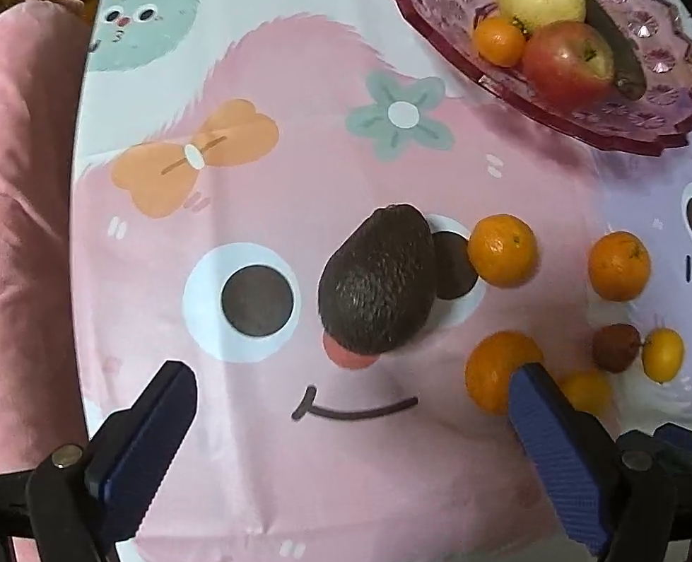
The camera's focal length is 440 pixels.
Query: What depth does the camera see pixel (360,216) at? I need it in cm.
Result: 25.6
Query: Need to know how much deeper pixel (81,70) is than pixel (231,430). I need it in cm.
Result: 28.0
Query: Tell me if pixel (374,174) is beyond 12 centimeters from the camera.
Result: Yes
